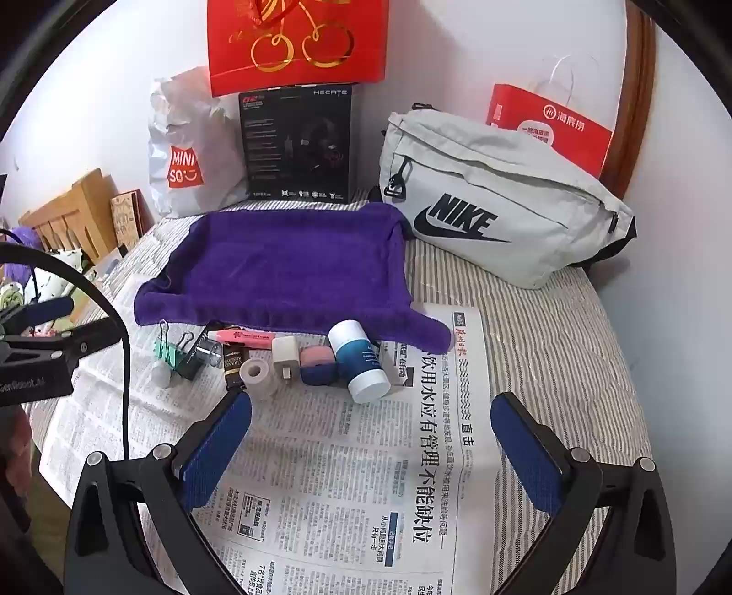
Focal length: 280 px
If you read the photo like a line of Hebrew text, does the red paper bag located at 575,137 come before or after the middle? -> before
If a hand at the photo's centre retreats from the red paper bag located at 575,137, does it go right or left? -> left
